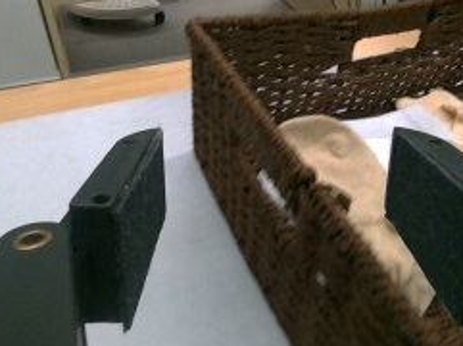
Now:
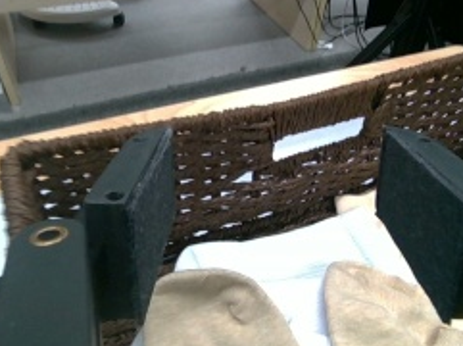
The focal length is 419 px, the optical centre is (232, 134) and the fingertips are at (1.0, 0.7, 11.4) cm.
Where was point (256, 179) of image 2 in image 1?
[340, 72]
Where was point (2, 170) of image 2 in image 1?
[192, 28]
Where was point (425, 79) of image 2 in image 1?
out of view
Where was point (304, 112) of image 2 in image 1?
[378, 17]
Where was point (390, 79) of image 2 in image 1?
out of view
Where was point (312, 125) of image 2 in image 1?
[383, 31]
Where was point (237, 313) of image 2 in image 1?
[336, 149]
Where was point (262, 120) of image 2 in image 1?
[349, 19]
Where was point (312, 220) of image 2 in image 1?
[377, 114]
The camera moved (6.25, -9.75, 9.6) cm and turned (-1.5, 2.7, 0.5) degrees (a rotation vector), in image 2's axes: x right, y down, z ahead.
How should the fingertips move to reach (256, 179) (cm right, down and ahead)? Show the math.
Same point in image 1: (340, 72)
Lens distortion: small
Without the rotation = (340, 72) rotated by (1.5, -2.7, -0.5) degrees = (319, 61)
Parallax in y = 61 - 179 = -118 px
Pixels from centre = 61 - 134 = -73 px
Depth = (focal length · move down - pixels from centre · move ahead) / parallax = (419 · (-9.75) - (-73) · 9.6) / (-118) = (-4085.25 - (-700.8)) / (-118) = -3384.45 / (-118) = 28.7 cm
Right of the camera = (x - centre x) · depth / focal length = (256 - 232) · 28.7 / 419 = 1.6 cm
Down from the camera = (y - centre y) · depth / focal length = (179 - 134) · 28.7 / 419 = 3.1 cm
From the fingertips = (right, down, depth) - fingertips = (1.6, 3.1, 28.7) - (1.0, 0.7, 11.4) = (0.6, 2.4, 17.3) cm
Is that point where the fingertips would close? no
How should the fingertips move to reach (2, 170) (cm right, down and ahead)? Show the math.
Same point in image 1: (192, 28)
Lens distortion: small
Without the rotation = (192, 28) rotated by (1.5, -2.7, -0.5) degrees = (171, 16)
Parallax in x = 171 - 2 = 169 px
Pixels from centre = 171 - 232 = -61 px
Depth = (focal length · move right - pixels from centre · move ahead) / parallax = (419 · 6.25 - (-61) · 9.6) / 169 = (2618.75 - (-585.6)) / 169 = 3204.35 / 169 = 19.0 cm
Right of the camera = (x - centre x) · depth / focal length = (2 - 232) · 19.0 / 419 = -10.4 cm
Down from the camera = (y - centre y) · depth / focal length = (170 - 134) · 19.0 / 419 = 1.6 cm
From the fingertips = (right, down, depth) - fingertips = (-10.4, 1.6, 19.0) - (1.0, 0.7, 11.4) = (-11.4, 0.9, 7.6) cm
Is that point where the fingertips would close? no
